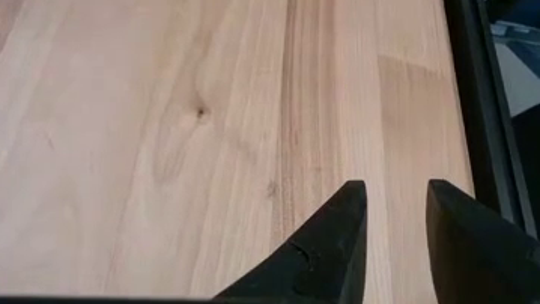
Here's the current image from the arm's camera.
Can you tell me which is farther away, the spot at pixel x=363, y=196 or the spot at pixel x=68, y=51?
The spot at pixel x=68, y=51
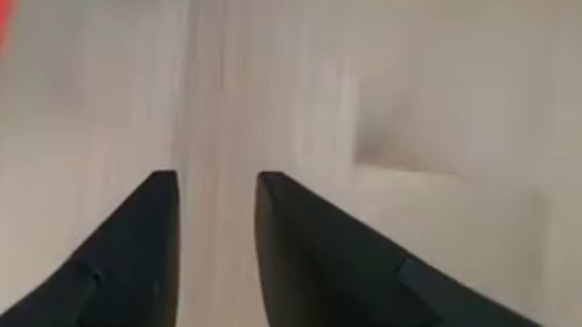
Can you tell me which is farther away, the spot at pixel x=370, y=291 or the spot at pixel x=101, y=99?
The spot at pixel x=101, y=99
